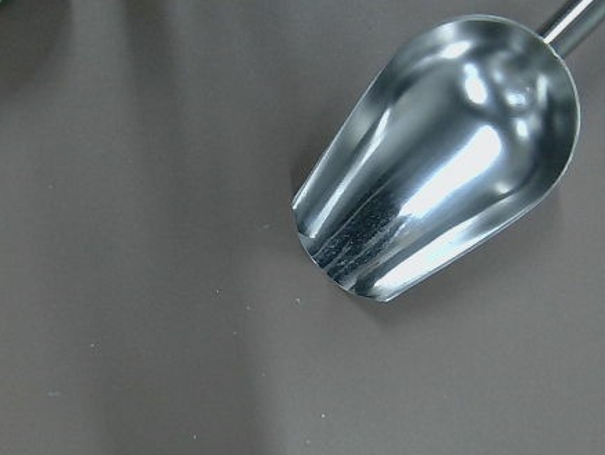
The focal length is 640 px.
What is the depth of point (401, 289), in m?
0.321
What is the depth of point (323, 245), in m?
0.331
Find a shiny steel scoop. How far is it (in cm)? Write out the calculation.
Location: (453, 150)
Opposite edges: (417, 36), (559, 179)
Span in the image = sqrt((559 - 417)^2 + (179 - 36)^2) = 202 px
Actual span ≈ 9.4 cm
Distance = focal length * actual span / span in the image = 640 * 9.4 / 202 = 29.8 cm
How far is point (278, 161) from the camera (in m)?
0.342
